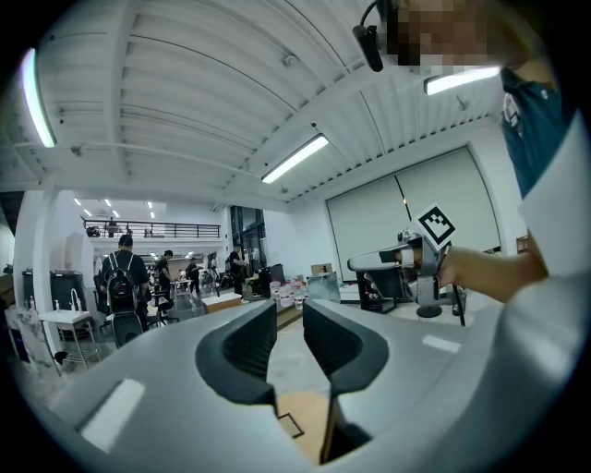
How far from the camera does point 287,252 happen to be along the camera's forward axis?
170.60 inches

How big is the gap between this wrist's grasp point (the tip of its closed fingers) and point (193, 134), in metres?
2.190

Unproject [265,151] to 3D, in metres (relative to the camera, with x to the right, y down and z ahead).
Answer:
(-0.390, -1.192, 1.812)

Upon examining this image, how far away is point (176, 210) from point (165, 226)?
80.9 cm

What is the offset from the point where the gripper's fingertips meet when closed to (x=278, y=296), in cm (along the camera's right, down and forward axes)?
(-36.3, 148.2, 317.7)

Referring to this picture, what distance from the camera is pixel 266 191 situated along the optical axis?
3.294 meters

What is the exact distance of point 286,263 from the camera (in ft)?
14.282

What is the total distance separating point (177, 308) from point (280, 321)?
2.936 m

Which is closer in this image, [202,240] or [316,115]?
[316,115]

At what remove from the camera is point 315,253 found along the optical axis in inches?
144.92

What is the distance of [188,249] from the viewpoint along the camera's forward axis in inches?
191.53

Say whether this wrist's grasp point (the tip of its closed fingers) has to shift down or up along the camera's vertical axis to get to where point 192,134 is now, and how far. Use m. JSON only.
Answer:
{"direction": "up", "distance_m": 1.325}

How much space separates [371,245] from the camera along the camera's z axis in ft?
9.532

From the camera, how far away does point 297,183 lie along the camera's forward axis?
10.452 ft

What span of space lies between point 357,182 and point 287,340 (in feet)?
11.343

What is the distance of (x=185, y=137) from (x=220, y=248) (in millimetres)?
5056

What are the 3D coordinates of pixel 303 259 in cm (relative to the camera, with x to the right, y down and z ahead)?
(30.5, 70.3, 392.6)

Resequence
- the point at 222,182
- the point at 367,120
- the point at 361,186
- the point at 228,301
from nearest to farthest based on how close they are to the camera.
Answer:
1. the point at 367,120
2. the point at 228,301
3. the point at 222,182
4. the point at 361,186

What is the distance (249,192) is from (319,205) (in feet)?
5.947

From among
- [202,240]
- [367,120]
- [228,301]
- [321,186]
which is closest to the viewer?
[367,120]

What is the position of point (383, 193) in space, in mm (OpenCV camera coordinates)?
(2024, -916, 2707)

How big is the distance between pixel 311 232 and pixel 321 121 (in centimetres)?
265.7

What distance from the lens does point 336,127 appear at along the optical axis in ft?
5.443

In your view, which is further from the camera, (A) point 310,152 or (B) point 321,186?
(B) point 321,186

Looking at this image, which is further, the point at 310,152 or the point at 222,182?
the point at 222,182

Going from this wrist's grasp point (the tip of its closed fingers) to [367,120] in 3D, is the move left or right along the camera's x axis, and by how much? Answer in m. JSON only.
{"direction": "right", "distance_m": 1.067}

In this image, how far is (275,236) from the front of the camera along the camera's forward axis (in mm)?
4702
